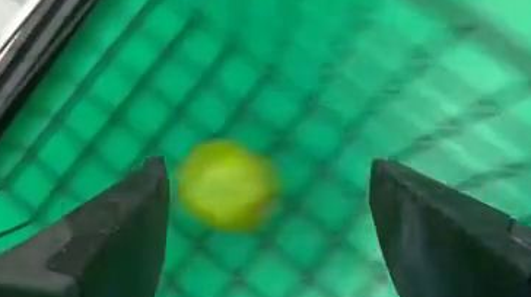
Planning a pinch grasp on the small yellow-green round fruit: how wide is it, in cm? 4.8 centimeters
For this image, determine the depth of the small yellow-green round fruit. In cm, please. 21.0 centimeters
